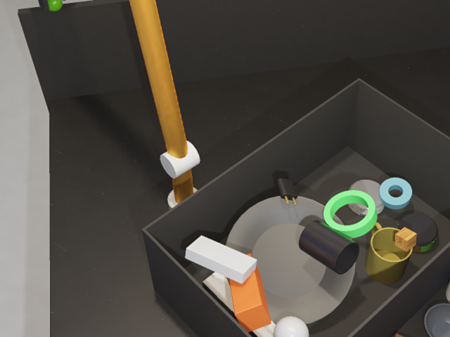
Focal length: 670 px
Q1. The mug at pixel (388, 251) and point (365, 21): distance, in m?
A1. Approximately 0.65 m.

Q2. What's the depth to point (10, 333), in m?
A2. Approximately 2.05 m.

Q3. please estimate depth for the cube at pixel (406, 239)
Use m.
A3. Approximately 1.32 m.

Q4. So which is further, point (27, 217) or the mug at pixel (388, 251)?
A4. Point (27, 217).

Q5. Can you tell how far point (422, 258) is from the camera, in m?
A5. Approximately 1.43 m.

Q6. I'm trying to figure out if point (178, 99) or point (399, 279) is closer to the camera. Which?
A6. Point (399, 279).

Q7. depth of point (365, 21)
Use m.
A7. Approximately 1.75 m.

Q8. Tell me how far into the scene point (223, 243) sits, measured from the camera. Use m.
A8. Approximately 1.46 m.

